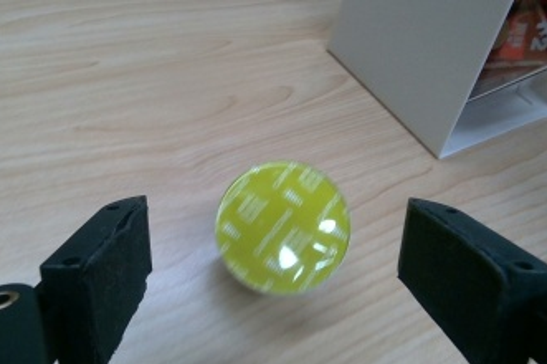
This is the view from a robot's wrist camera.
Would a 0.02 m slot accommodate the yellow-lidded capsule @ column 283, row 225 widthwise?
No
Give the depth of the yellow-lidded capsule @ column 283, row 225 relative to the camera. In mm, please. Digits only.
135
